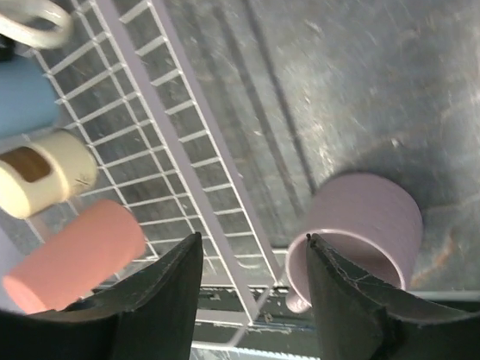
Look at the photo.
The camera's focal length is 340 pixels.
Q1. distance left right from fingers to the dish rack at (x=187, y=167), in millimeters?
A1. left 48 mm

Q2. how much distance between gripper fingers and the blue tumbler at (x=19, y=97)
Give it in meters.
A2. 0.317 m

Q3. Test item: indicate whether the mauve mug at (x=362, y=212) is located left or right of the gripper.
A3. right

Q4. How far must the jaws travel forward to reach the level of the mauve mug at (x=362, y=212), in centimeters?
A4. 7.0 cm

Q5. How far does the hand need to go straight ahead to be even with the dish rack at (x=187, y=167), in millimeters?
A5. 94 mm

